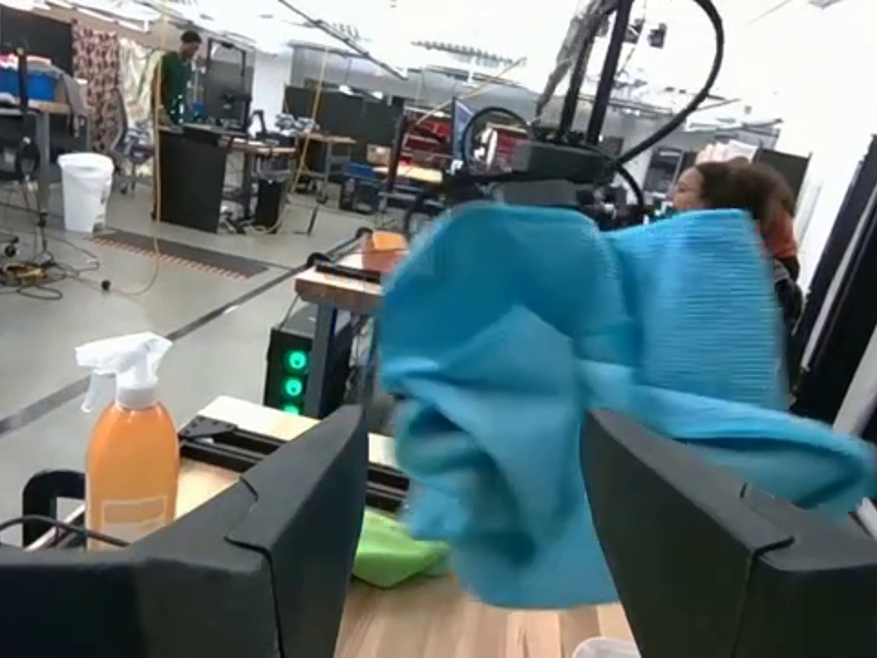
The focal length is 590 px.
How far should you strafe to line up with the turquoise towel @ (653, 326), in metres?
right: 0.07m
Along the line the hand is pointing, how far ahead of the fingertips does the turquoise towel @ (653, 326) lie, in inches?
4in
